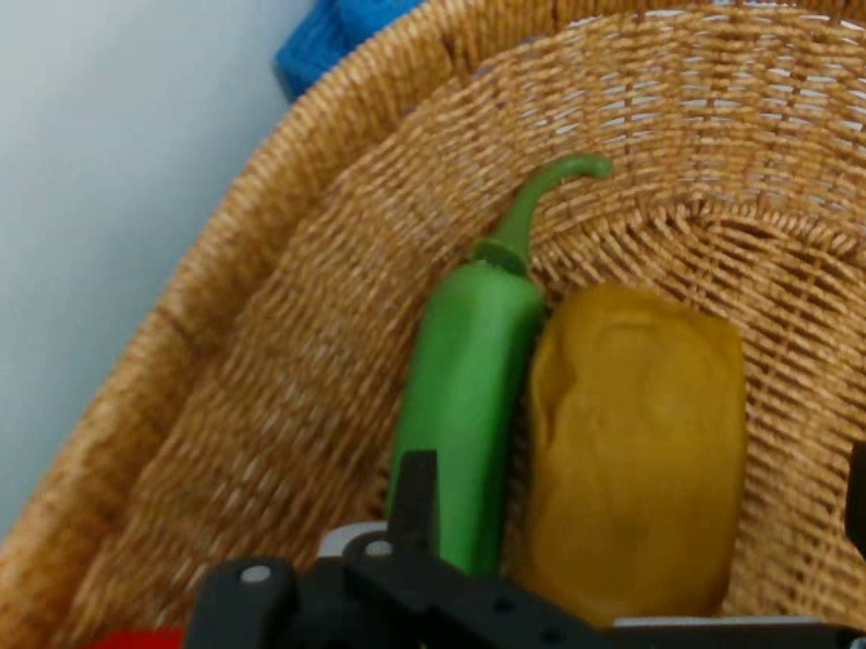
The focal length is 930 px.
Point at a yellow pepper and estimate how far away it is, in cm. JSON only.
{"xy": [637, 376], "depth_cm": 22.2}
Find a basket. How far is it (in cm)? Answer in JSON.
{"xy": [794, 146], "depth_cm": 26.9}
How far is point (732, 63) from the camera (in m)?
0.258
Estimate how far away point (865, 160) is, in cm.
26.5
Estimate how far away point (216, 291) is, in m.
0.212
